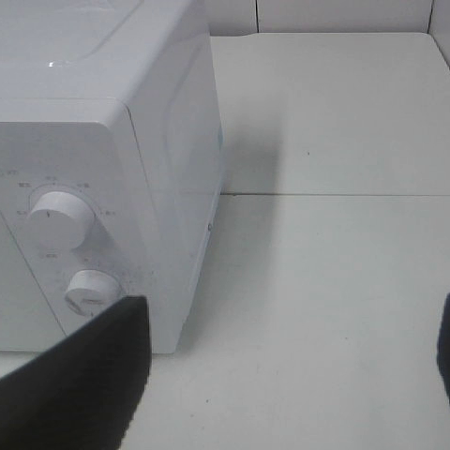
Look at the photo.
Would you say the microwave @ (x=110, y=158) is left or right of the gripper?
Left.
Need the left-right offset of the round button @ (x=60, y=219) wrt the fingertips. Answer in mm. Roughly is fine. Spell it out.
One hundred forty-five millimetres to the left.
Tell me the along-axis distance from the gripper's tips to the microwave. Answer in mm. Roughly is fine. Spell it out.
One hundred eighty-four millimetres.
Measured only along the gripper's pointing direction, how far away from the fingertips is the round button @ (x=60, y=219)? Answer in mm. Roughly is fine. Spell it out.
One hundred seventy-nine millimetres.
